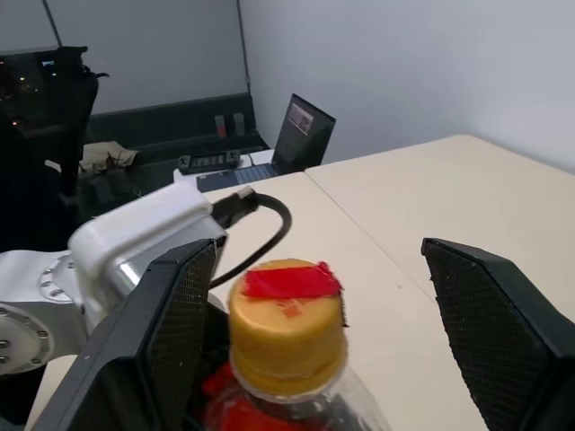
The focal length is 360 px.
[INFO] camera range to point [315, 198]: 603 millimeters
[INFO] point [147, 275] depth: 74 millimeters
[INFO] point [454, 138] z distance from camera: 789 millimeters
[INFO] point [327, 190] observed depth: 628 millimeters
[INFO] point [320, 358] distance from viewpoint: 87 millimeters
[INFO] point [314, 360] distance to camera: 86 millimeters
